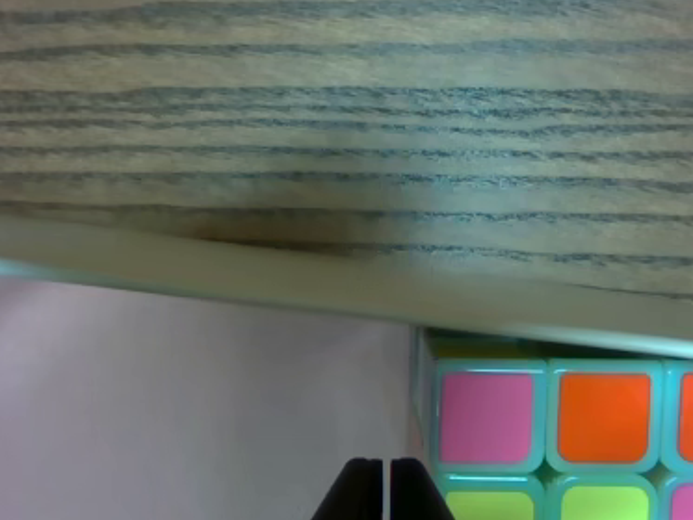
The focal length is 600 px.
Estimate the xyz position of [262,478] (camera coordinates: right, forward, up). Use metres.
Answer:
(-0.021, 0.154, -0.056)

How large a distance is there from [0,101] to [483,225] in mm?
124

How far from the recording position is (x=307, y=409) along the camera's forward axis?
6.00 inches

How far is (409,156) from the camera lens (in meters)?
0.151

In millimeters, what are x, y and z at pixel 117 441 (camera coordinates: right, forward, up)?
(-58, 155, -46)

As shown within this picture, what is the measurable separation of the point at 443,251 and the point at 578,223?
0.115 ft

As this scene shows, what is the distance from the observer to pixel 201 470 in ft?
0.505

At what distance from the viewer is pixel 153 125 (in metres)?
0.152

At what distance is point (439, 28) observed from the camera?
149mm

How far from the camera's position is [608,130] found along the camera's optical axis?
14.9cm

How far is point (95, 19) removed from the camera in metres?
0.152

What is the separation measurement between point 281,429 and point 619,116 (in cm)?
11.6

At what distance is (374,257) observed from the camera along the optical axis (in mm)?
152

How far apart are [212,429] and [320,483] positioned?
0.031m

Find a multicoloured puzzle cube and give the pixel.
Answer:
[602,470]
